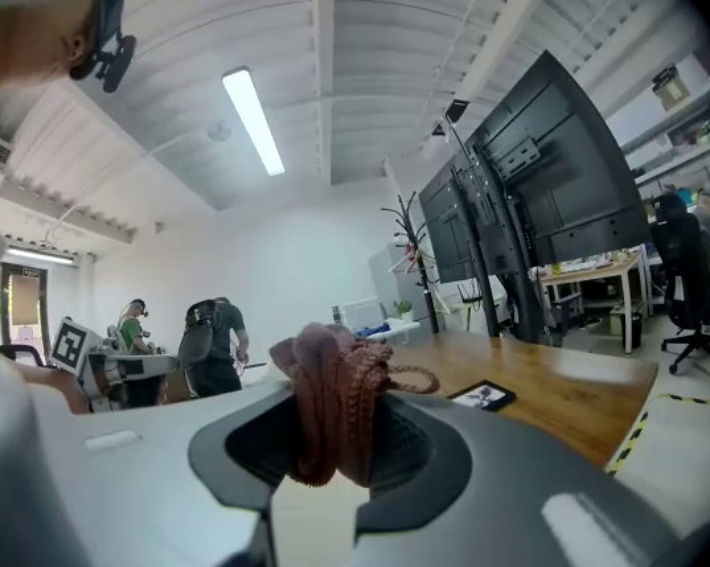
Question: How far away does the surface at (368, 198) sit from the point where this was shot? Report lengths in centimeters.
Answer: approximately 279.2cm

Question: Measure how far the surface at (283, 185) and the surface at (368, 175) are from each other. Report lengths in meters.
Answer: approximately 1.288m

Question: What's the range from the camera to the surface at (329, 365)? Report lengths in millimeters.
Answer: approximately 88mm

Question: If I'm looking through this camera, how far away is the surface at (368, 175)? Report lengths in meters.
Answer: approximately 2.851m

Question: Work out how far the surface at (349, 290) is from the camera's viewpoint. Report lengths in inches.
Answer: approximately 101.5in

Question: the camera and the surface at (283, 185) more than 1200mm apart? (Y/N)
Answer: Y

